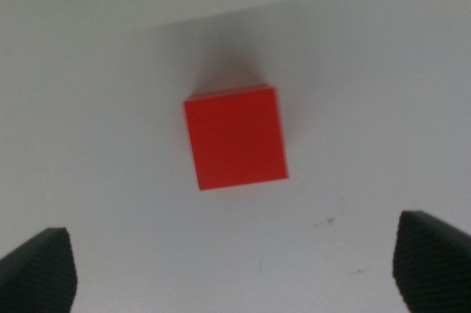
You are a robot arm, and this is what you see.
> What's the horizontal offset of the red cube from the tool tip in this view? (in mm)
6 mm to the right.
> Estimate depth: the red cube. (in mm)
210 mm.
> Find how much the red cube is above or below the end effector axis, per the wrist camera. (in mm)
3 mm up.
